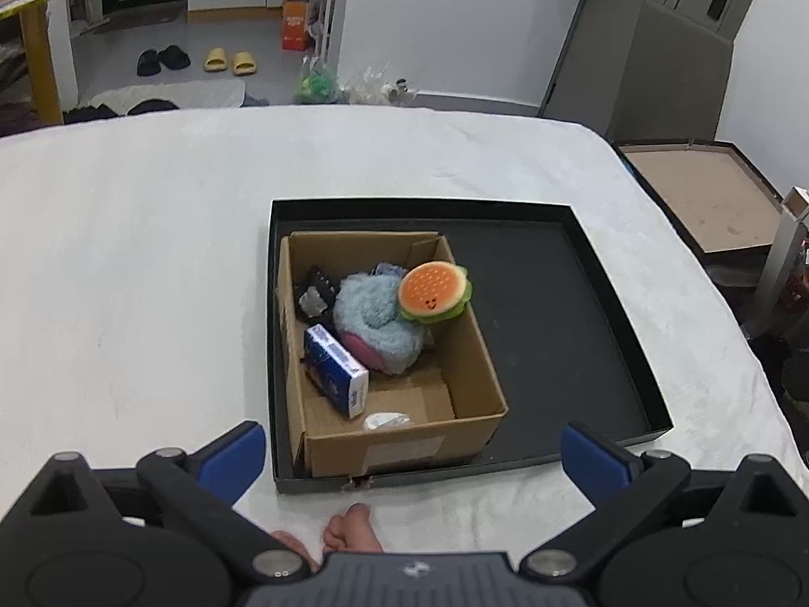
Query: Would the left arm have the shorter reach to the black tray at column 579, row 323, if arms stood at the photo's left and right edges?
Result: No.
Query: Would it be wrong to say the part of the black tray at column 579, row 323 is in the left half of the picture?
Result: Yes.
